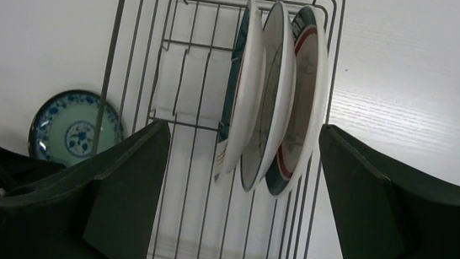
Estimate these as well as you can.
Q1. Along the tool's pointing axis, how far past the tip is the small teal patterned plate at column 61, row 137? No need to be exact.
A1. 18 centimeters

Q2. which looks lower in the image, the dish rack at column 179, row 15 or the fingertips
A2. the fingertips

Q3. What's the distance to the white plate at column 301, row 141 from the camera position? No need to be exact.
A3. 27 centimeters

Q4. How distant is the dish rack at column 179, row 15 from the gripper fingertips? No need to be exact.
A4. 37 centimeters

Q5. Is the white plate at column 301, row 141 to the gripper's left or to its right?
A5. right

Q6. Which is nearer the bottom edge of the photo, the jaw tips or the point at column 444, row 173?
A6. the point at column 444, row 173

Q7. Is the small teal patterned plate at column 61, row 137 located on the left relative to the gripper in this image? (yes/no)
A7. yes

